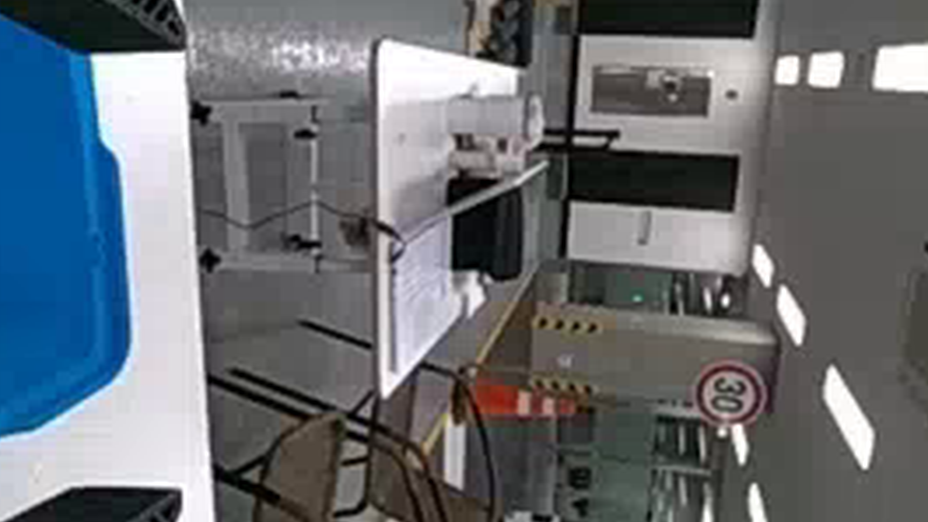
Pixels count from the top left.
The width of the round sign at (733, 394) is 47 cm.
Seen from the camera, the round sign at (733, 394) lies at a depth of 500 cm.
